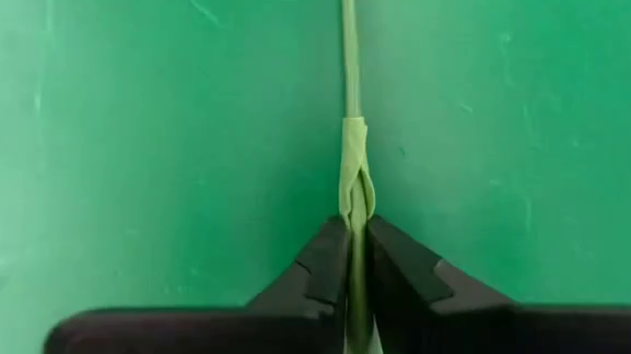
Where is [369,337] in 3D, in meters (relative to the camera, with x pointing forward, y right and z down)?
(0.095, 0.014, 0.043)

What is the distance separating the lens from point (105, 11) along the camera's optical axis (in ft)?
0.372

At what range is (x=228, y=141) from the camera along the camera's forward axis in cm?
11.3

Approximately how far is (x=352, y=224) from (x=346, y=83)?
1.74 inches

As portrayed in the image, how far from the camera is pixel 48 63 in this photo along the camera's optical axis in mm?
114

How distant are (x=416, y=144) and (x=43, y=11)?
12.8cm

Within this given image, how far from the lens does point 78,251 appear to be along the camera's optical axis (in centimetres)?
11.6

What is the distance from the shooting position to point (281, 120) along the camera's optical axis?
0.113m

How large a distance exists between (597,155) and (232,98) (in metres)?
0.117

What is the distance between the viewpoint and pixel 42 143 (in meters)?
0.115

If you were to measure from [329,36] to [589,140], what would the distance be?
8.8 cm

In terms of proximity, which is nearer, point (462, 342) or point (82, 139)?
point (462, 342)

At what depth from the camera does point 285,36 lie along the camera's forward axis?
4.40 inches

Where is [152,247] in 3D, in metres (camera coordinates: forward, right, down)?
(0.115, -0.053, 0.023)

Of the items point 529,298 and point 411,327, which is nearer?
point 411,327

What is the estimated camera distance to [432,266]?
7.2 centimetres

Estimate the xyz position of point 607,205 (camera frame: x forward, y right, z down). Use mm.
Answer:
(111, 92, 9)

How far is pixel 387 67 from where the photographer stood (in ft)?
0.366

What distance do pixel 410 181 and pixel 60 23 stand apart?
0.124 meters

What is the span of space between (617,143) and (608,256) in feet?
0.117
